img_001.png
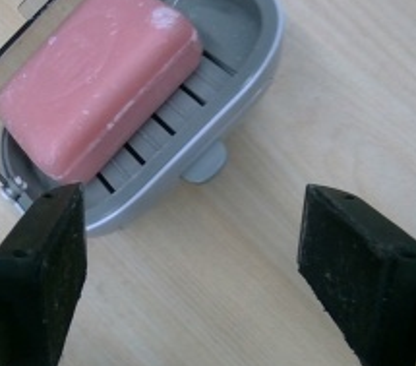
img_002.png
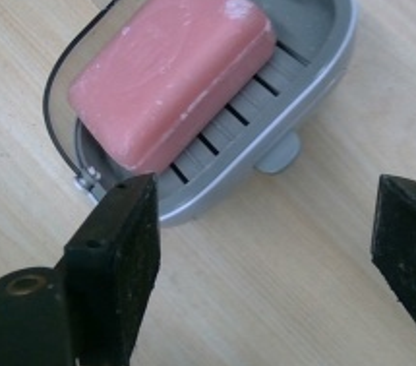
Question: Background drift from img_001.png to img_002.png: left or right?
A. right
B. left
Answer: A

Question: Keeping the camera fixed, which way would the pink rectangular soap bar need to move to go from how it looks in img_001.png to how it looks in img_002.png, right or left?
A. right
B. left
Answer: A

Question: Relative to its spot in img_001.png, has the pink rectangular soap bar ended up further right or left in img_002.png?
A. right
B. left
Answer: A

